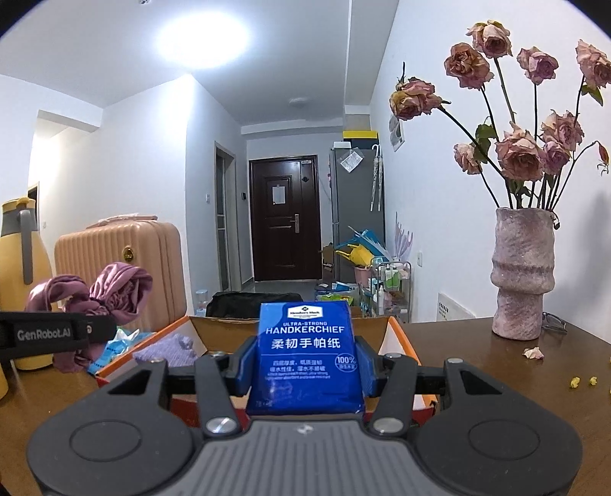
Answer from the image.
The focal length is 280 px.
Looking at this photo, would you say the blue handkerchief tissue pack seen at (306, 355) is nearer to the camera than the satin cloth seen at (115, 290)?

Yep.

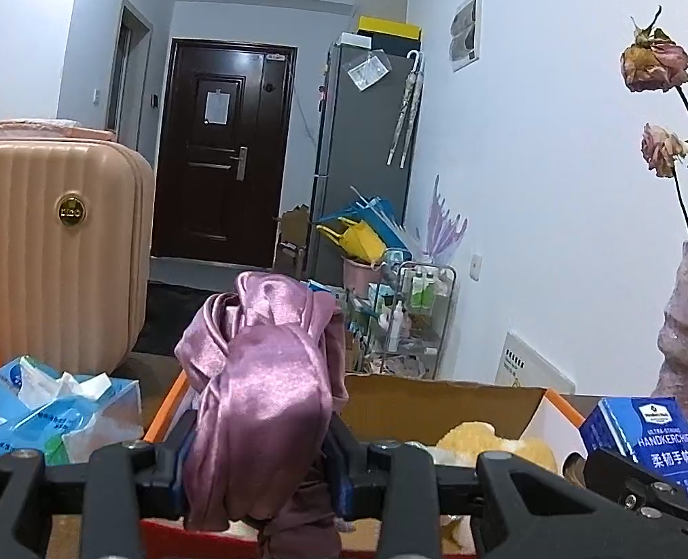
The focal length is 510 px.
Looking at this photo, would you say the blue tissue bag seen at (42, 415) is nearer to the camera than the open orange cardboard box seen at (443, 405)?

Yep.

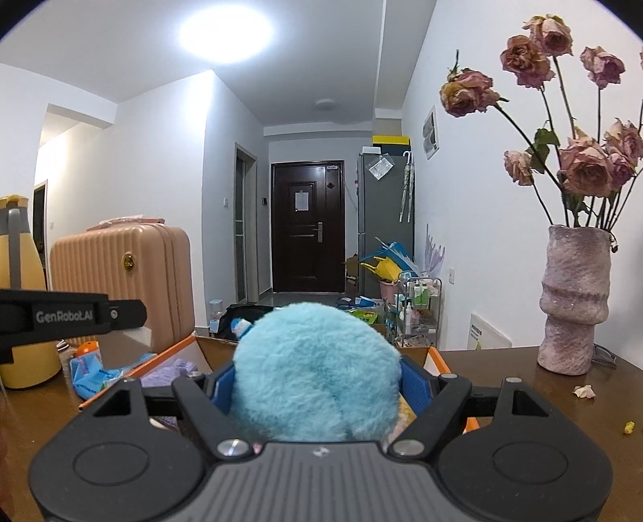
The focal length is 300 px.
Looking at this photo, would you say the surface at (175, 82) is nearer to the camera than the fluffy light-blue plush toy seen at (318, 373)?

Nope.

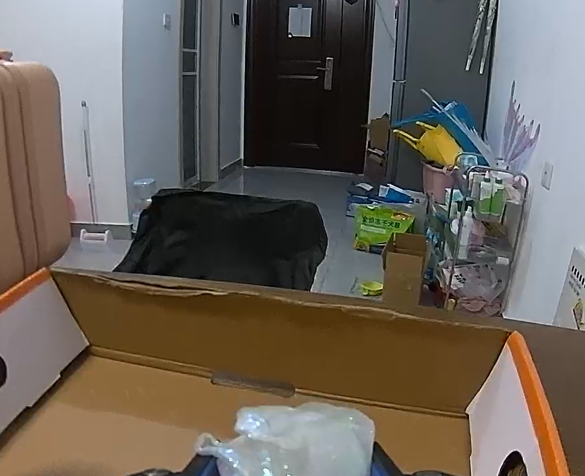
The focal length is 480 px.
Looking at this photo, would you say the surface at (228, 167) is nearer to the camera than the box seen at (323, 382)?

Nope.

